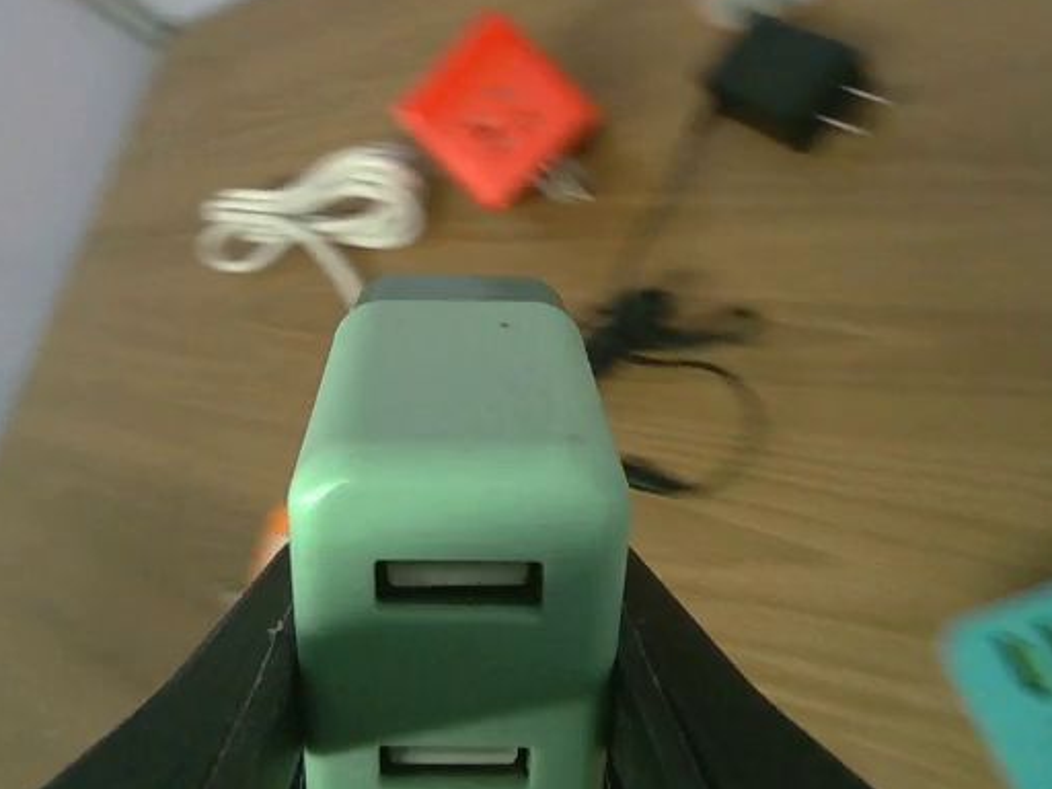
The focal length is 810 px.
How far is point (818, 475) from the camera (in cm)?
25.1
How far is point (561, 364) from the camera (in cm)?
7.2
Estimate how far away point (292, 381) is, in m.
0.44
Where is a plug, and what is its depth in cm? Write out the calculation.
Pixel: (787, 81)
Endpoints: (725, 54), (861, 115)
Size in pixels = √((861 − 725)² + (115 − 54)²) = 149 px
Actual size ≈ 5.4 cm
Distance from the camera = focal length × actual size ÷ size in pixels = 810 × 5.4 ÷ 149 = 29.4 cm
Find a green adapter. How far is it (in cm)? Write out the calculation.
Pixel: (459, 502)
Endpoints: (292, 536), (627, 536)
Size in pixels = 627 − 292 = 335 px
Actual size ≈ 2.6 cm
Distance from the camera = focal length × actual size ÷ size in pixels = 810 × 2.6 ÷ 335 = 6.3 cm
